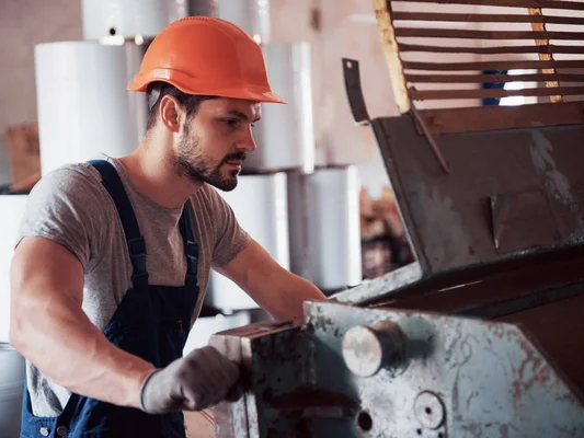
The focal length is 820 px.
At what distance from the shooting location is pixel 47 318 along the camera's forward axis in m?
1.32

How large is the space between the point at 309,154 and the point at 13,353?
4.16 ft

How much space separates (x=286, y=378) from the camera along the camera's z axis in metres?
1.15

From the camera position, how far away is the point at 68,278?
4.66 ft

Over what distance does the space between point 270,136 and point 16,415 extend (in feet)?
4.16

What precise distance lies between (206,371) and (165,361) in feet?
2.00

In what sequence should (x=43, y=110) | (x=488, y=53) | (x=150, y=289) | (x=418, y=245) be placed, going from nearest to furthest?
(x=418, y=245)
(x=488, y=53)
(x=150, y=289)
(x=43, y=110)

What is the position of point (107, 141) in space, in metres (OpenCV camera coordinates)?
(-0.59, -0.25, 2.65)

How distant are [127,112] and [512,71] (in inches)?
61.1

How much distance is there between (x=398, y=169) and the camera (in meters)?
1.12

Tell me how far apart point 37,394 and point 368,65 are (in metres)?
5.12

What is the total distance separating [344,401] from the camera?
114cm

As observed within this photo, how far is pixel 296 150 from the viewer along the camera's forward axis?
3.03 meters

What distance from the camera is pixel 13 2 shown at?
528cm

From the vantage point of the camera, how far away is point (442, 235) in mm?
1128

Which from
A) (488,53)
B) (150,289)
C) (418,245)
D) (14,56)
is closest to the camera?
(418,245)

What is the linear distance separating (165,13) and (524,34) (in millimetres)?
1643

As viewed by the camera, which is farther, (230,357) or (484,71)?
(484,71)

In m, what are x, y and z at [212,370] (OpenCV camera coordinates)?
(-0.11, 0.20, 1.09)

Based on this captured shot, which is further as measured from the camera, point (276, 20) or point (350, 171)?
point (276, 20)

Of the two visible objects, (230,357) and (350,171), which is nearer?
(230,357)

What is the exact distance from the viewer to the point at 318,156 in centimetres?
598

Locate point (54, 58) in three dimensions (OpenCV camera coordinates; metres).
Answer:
(-0.76, -0.51, 2.64)
